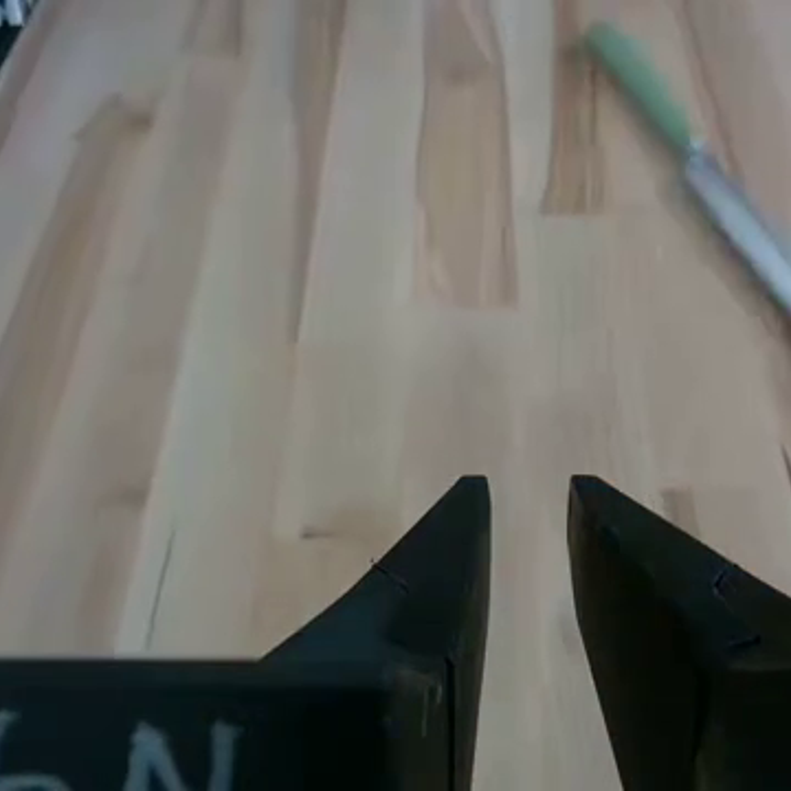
1. In the wrist view, how should the gripper be shifted to sit in line with the knife at (721, 196)? Measure in inches. Just the number. Positive means right and up.
3.8, 1.1
2. if the hand moves 4 in straight ahead, does it still fall short of the knife at (721, 196)
yes
